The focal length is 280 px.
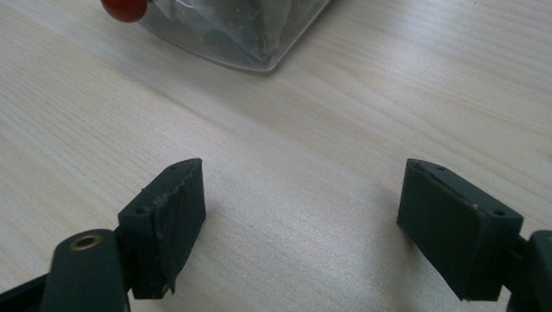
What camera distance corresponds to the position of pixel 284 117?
0.13 meters

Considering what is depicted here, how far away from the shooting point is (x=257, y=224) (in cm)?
10.4

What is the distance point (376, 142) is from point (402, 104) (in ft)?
0.09

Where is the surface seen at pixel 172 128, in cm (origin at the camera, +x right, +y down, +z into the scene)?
(-4.6, -1.2, 12.5)

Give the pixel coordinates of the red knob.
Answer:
[124,7]

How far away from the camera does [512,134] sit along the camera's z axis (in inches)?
4.87

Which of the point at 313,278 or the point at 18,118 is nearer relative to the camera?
the point at 313,278

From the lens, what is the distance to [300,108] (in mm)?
130

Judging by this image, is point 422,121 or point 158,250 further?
point 422,121

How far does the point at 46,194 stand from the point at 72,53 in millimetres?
81

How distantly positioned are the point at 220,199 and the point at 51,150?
0.254 feet

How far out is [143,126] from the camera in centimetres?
12.5

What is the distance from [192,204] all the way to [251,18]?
2.81 inches

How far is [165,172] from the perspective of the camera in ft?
0.26

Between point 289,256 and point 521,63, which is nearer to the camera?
point 289,256

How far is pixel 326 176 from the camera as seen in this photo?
0.11 m

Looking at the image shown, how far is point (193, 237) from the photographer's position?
0.274 feet

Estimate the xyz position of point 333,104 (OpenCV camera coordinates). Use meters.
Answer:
(0.027, -0.024, 0.131)
